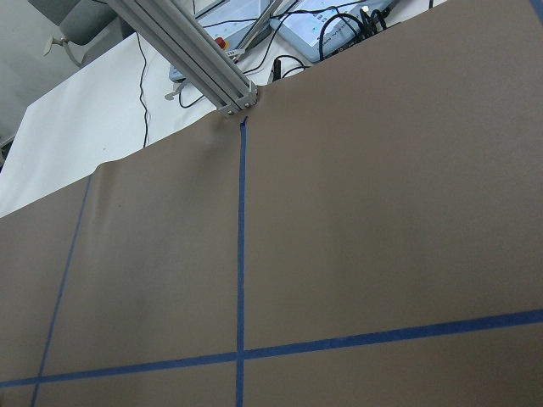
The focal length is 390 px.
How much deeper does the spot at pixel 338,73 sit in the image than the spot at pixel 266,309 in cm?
10.0 centimetres
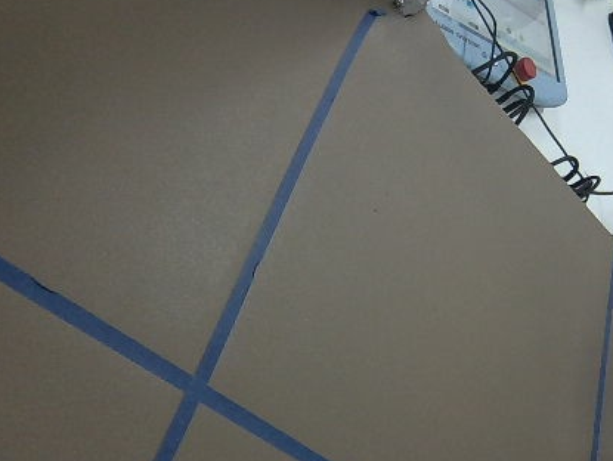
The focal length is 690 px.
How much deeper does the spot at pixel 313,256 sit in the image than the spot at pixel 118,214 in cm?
7.9 centimetres
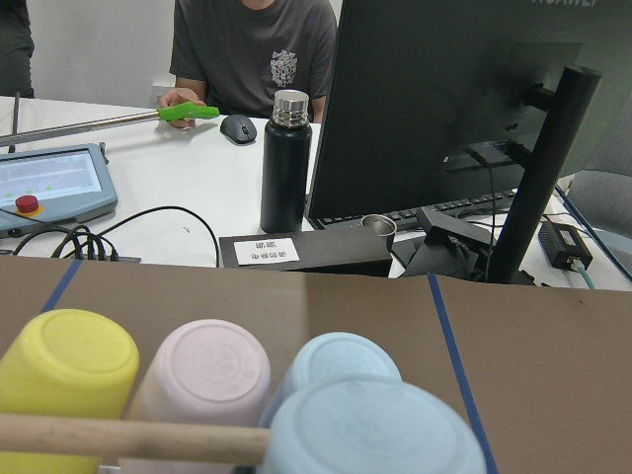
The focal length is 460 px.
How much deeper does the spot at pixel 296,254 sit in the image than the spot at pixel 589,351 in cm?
13.6 centimetres
